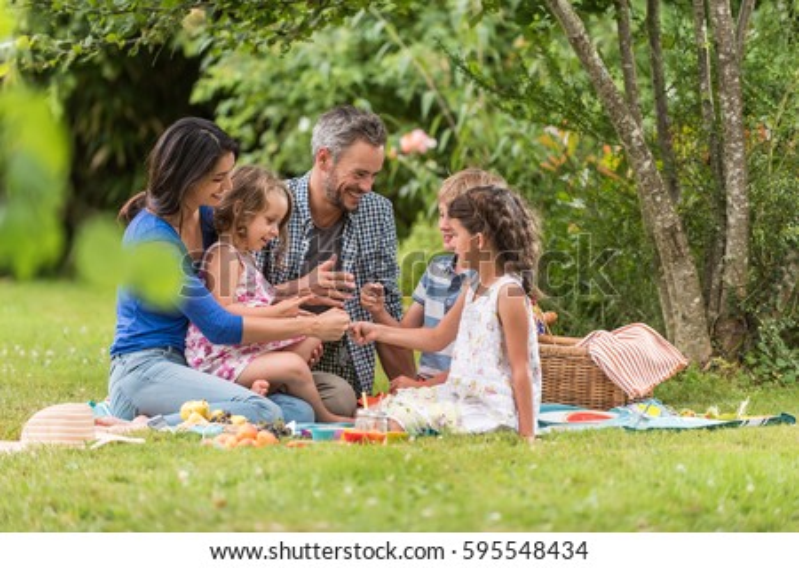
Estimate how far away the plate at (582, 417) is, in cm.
956.6
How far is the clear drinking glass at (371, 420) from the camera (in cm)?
841.7
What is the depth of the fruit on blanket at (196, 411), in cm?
873.6
